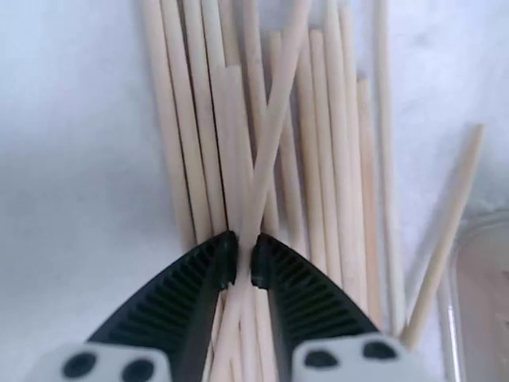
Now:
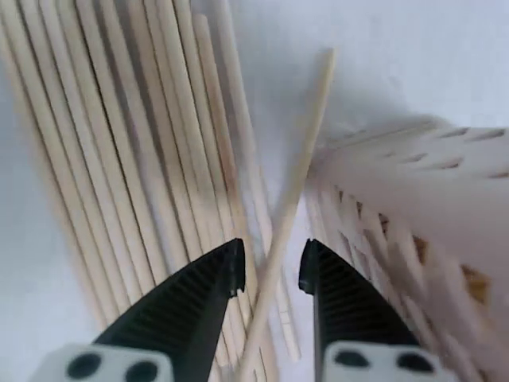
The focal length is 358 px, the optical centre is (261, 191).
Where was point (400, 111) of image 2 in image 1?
out of view
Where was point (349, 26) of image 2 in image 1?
[500, 106]
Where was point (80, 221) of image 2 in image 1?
hidden
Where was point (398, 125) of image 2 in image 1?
out of view
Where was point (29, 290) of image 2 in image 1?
hidden
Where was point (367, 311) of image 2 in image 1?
on the gripper
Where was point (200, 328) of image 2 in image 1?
on the gripper
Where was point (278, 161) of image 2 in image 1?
[417, 234]
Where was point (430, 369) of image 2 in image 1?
on the gripper
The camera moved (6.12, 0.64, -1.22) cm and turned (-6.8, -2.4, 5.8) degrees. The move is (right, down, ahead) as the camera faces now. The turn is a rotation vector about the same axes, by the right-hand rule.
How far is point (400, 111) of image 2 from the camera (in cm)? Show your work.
In image 1: out of view, so can't triangulate
Depth by eye ≈ 15.7 cm
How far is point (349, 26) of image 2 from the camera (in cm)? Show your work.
In image 1: (500, 106)
Lens distortion: small
With the camera's turn undone = (500, 106) rotated by (6.8, 2.4, -5.8) degrees = (520, 30)
Parallax in x = 520 - 349 = 171 px
Pixels from centre = 520 - 261 = 259 px
Depth = (focal length * move right - pixels from centre * move ahead) / parallax = (358 * 6.12 - 259 * (-1.22)) / 171 = (2190.96 - (-315.98)) / 171 = 2506.94 / 171 = 14.7 cm
